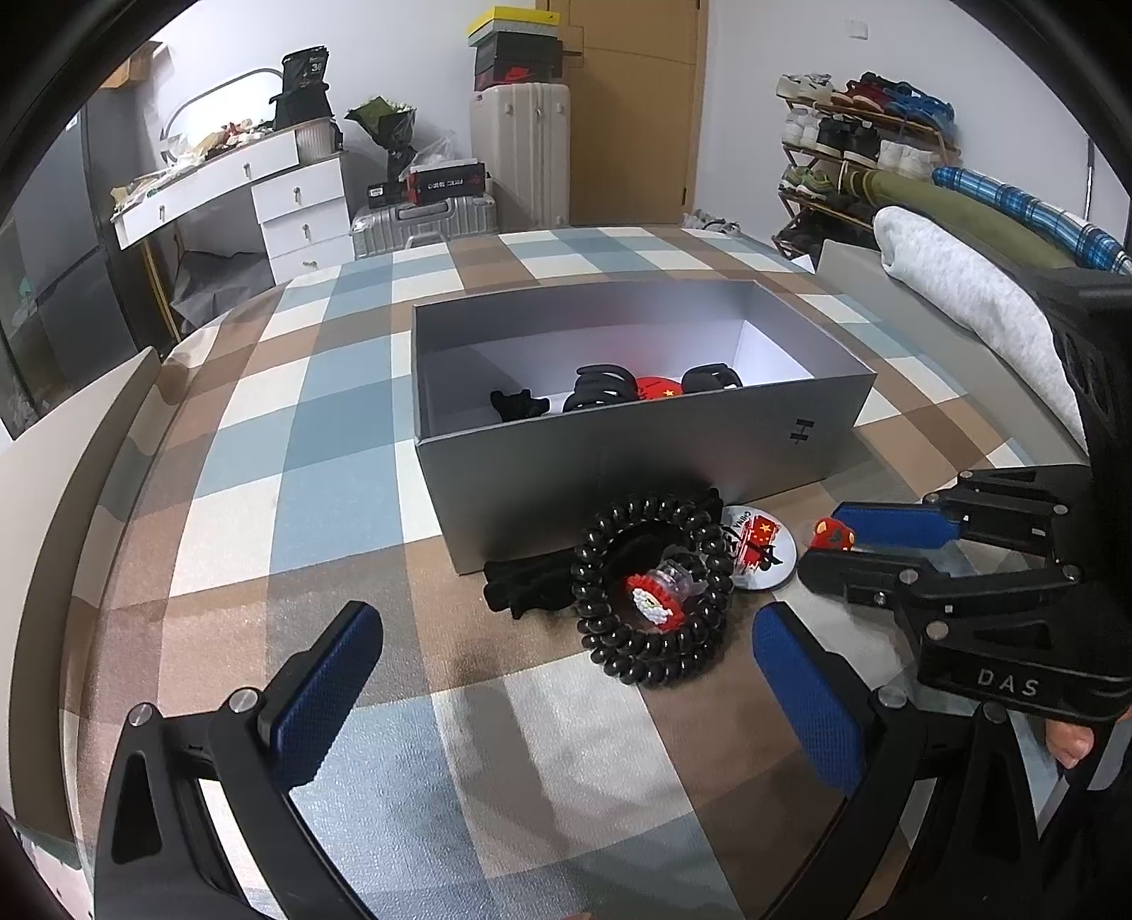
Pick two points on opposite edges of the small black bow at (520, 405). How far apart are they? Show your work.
True size ≈ 2.8 cm
Edges: (492, 407), (549, 404)
Size in pixels = sqrt((549 - 492)^2 + (407 - 404)^2) = 57 px
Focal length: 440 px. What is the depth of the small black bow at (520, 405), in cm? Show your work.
Depth = focal length * true size / size in pixels = 440 * 2.8 / 57 = 21.6 cm
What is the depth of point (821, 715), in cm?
6.6
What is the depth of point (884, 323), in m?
0.349
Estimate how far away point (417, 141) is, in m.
1.315
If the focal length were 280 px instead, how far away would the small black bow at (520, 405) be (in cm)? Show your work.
Depth = focal length * true size / size in pixels = 280 * 2.8 / 57 = 13.8 cm
